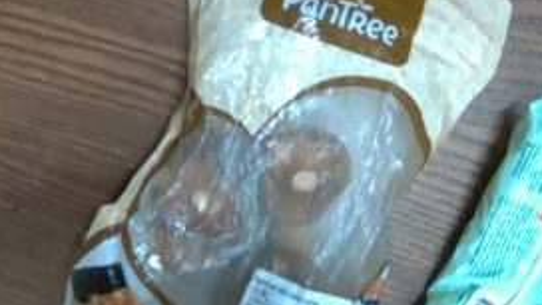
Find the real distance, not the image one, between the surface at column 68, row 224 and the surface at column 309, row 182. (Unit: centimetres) 12.0
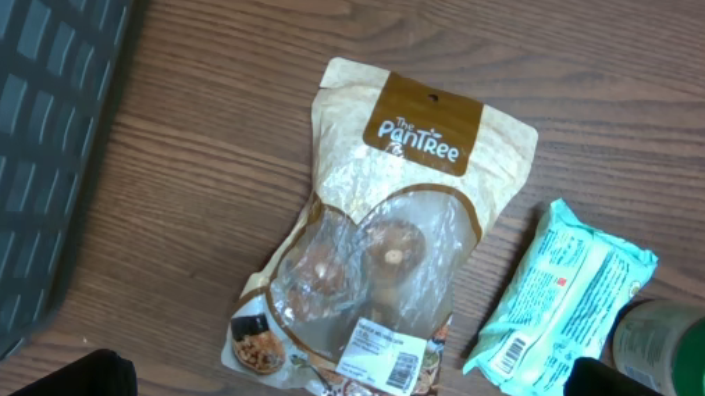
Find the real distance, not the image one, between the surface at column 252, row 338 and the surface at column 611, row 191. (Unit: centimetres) 26.4
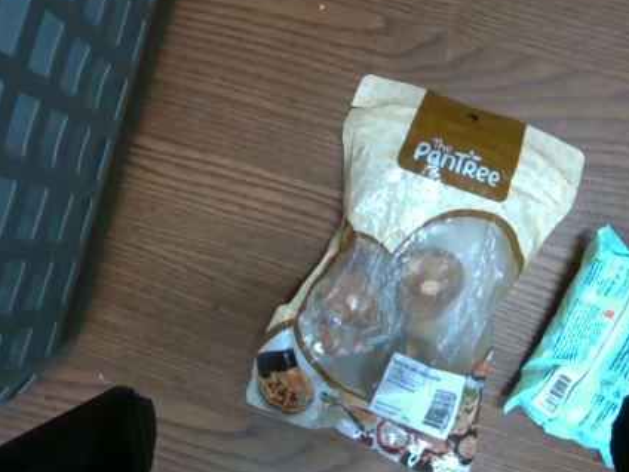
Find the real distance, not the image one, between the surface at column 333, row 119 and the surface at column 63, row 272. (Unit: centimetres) 18.3
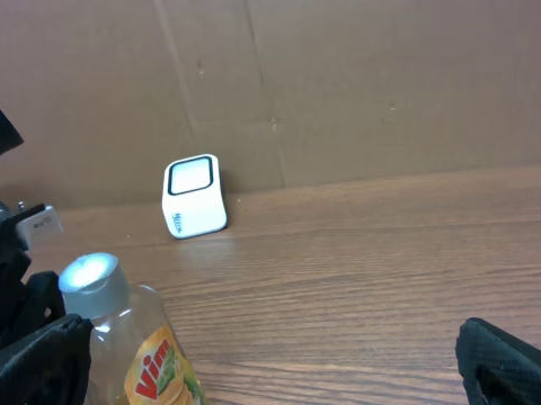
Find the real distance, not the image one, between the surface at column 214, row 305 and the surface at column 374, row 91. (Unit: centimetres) 38.5
